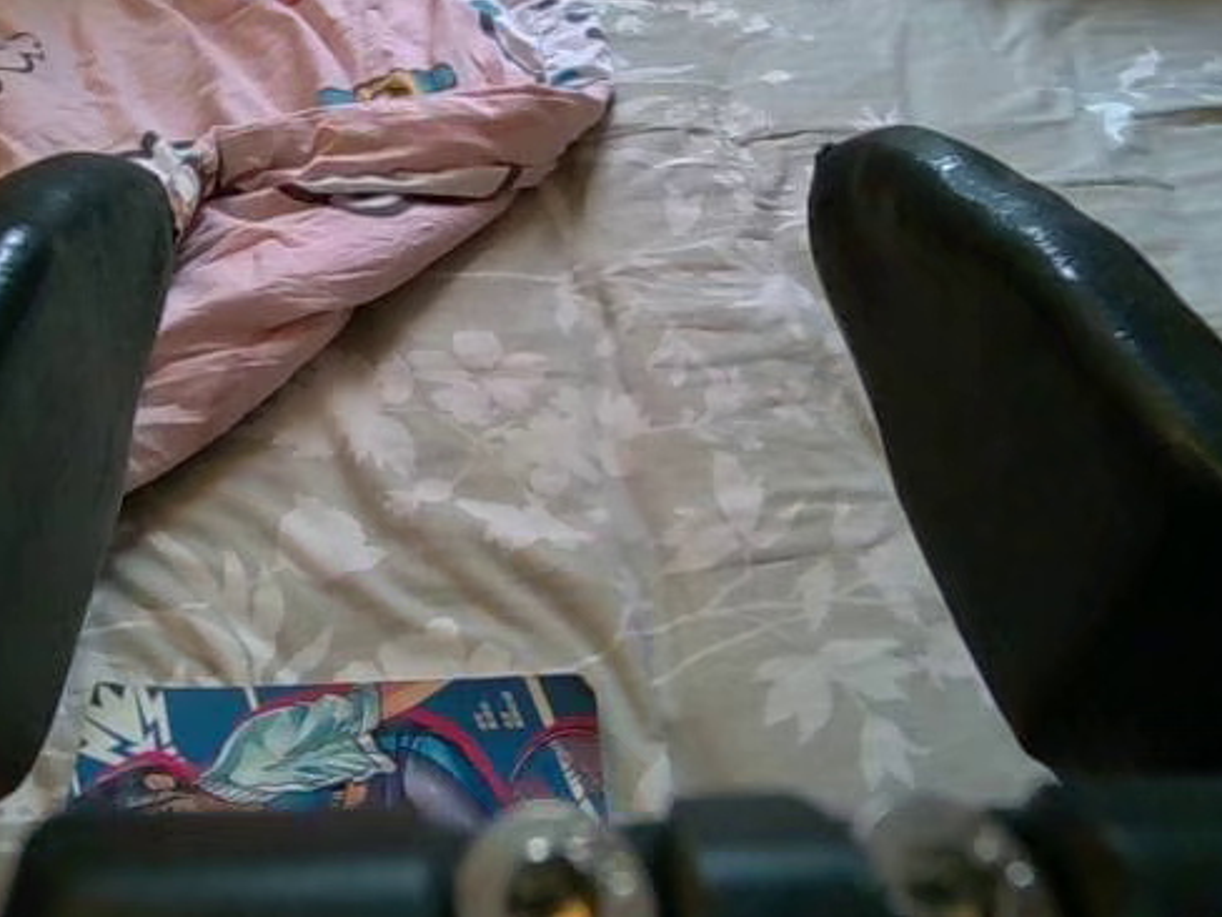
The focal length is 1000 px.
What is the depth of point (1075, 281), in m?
0.065
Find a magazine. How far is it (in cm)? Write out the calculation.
Location: (349, 742)
Edge pixels: (75, 758), (601, 747)
Size in the image = sqrt((601 - 75)^2 + (758 - 747)^2) = 526 px
True size ≈ 15.2 cm
Distance = focal length * true size / size in the image = 1000 * 15.2 / 526 = 28.9 cm
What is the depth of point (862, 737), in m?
0.310
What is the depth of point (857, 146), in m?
0.092
